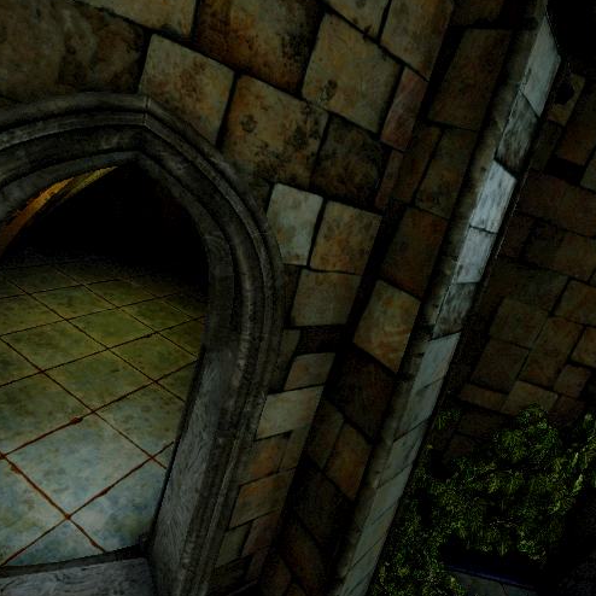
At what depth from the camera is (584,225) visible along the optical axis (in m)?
4.04

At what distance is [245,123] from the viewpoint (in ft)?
6.16

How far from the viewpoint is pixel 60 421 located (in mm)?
4990

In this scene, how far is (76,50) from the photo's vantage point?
1.52 m

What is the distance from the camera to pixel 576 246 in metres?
4.10

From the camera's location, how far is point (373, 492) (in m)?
2.73

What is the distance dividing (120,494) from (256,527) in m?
1.97

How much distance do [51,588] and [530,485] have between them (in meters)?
4.85

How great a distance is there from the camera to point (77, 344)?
651 centimetres

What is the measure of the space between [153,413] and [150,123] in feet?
16.1

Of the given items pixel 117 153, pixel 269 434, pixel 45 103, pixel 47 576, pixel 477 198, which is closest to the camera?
pixel 45 103

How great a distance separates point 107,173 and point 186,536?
24.1 feet

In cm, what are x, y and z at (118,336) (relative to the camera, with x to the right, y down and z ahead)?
(-331, 70, 712)

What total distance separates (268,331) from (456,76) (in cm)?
191

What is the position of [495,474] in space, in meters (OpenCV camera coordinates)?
(2.31, 2.07, 4.56)

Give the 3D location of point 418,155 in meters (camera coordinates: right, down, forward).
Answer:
(0.78, -0.93, 2.50)

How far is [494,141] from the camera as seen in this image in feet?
6.99

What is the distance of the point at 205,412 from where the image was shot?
279 centimetres

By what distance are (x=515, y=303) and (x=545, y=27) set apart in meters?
2.81

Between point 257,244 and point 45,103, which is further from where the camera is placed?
point 257,244

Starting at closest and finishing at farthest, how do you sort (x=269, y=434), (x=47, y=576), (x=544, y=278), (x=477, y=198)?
(x=477, y=198)
(x=269, y=434)
(x=47, y=576)
(x=544, y=278)

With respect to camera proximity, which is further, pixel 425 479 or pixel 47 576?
pixel 425 479

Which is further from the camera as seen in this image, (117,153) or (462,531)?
(462,531)
